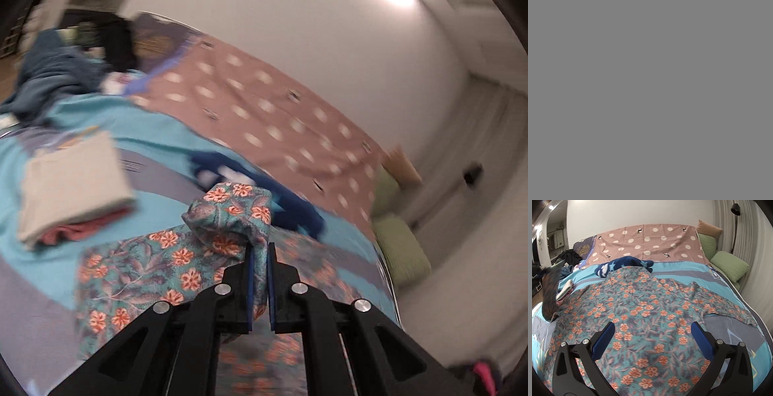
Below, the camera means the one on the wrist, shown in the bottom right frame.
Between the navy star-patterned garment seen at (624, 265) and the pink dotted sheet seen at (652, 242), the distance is 31 inches.
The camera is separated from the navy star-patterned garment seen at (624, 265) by 15 inches.
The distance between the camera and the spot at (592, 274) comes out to 25 inches.
